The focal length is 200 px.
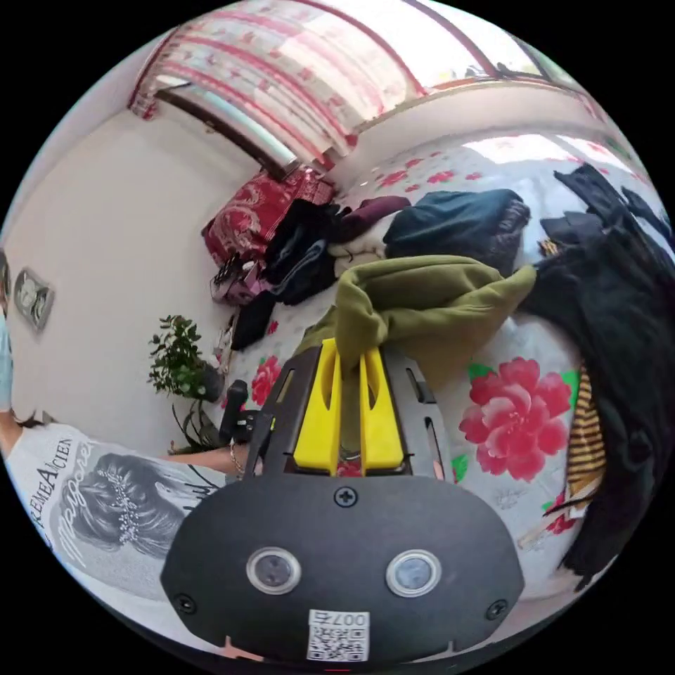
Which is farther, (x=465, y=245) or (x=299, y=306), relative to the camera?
(x=299, y=306)

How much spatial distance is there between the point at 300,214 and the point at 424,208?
379mm

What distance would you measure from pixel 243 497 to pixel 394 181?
1.259m

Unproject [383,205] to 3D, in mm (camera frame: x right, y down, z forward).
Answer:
(136, -424, 507)

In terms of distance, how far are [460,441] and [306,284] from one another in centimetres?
64.3

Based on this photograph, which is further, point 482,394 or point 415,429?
point 482,394

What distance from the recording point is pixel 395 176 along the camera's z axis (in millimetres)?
860

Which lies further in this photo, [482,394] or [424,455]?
[482,394]

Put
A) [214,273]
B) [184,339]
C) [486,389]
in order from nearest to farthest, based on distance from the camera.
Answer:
[486,389] → [184,339] → [214,273]

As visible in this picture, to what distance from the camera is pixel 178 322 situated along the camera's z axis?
27.90 inches

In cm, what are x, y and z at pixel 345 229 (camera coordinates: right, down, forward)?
(1.9, -34.9, 54.0)

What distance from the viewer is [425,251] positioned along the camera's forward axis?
377 millimetres

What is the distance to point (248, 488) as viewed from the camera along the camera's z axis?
1.75 inches

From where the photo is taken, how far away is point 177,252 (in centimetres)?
96.3

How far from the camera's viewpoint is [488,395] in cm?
24.6

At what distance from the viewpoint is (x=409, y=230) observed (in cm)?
39.1

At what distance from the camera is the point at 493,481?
0.189 meters

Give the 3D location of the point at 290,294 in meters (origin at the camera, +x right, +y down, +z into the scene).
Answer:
(-0.186, -0.189, 0.727)

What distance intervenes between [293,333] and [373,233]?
438 millimetres

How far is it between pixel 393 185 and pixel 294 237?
2.239 feet

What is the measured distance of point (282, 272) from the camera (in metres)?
0.688

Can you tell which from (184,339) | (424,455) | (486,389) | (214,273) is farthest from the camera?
(214,273)

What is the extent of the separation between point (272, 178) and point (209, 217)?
55.3 centimetres
